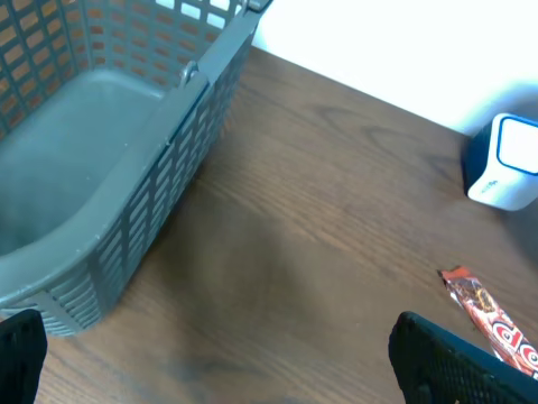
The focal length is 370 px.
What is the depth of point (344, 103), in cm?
63.7
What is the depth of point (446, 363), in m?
0.074
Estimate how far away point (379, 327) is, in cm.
43.1
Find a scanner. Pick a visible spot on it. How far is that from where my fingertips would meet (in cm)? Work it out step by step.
Where the fingertips would meet: at (212, 331), depth ≈ 9.5 cm
Scanner: at (511, 163), depth ≈ 51.7 cm
Forward = object depth - fingertip depth = 51.7 - 9.5 = 42.2 cm
Right of the fingertips ≈ 42.5 cm
Down from the fingertips ≈ -9.0 cm
Distance = √(forward² + right² + down²) = √(42.2² + 42.5² + (-9.0)²) = 60.6 cm
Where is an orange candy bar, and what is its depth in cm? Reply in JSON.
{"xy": [498, 326], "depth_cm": 43.8}
